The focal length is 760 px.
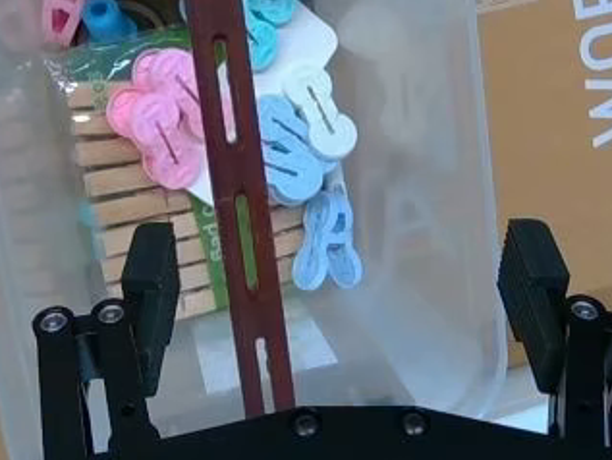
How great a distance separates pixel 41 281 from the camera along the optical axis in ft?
1.324

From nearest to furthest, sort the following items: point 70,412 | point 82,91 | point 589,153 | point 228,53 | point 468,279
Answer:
point 70,412 → point 228,53 → point 468,279 → point 82,91 → point 589,153

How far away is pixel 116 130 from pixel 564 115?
259mm

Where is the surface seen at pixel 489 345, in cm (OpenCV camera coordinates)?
(7.1, 4.4, 29.9)

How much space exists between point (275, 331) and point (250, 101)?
7.9 cm

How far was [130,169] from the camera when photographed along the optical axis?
14.65 inches

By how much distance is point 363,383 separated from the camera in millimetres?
336

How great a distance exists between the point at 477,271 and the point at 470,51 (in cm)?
8.4

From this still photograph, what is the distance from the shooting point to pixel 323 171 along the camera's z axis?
0.383 metres

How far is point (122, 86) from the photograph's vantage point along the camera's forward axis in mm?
364

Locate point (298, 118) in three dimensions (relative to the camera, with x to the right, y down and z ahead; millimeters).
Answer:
(-4, -57, 385)

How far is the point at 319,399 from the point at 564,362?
18.2 cm

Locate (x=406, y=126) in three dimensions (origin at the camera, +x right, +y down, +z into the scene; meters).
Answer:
(0.054, -0.056, 0.409)

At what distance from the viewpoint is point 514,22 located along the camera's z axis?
426 millimetres

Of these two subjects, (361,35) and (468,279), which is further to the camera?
(361,35)

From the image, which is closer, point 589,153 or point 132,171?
point 132,171

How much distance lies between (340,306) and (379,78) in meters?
0.125

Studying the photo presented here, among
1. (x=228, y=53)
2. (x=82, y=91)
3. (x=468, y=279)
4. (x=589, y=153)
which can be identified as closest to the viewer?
(x=228, y=53)

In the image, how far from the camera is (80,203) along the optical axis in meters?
0.392

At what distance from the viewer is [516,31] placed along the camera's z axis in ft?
1.402

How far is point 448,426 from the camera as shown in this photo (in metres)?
0.125

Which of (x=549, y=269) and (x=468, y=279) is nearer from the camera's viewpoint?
(x=549, y=269)

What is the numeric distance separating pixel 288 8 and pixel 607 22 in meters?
0.194
